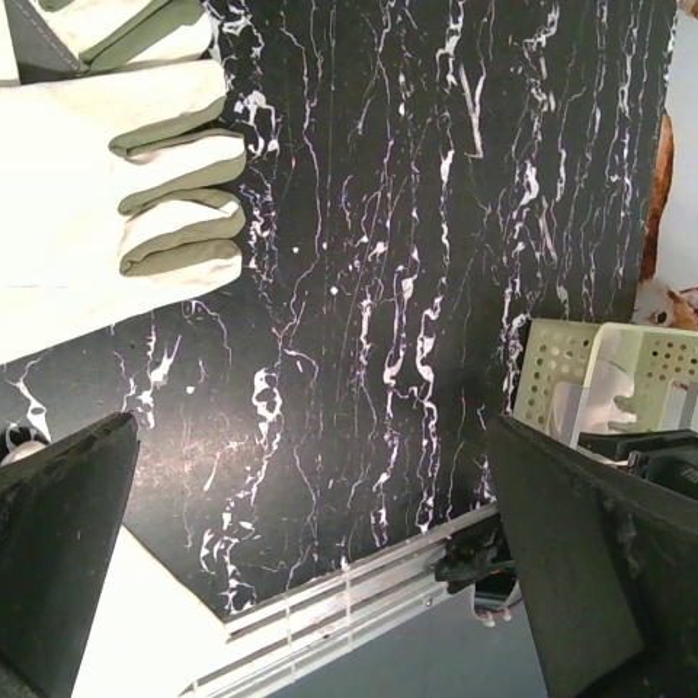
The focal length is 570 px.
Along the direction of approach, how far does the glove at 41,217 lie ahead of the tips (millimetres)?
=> 168 mm
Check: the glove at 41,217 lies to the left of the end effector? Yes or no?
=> yes
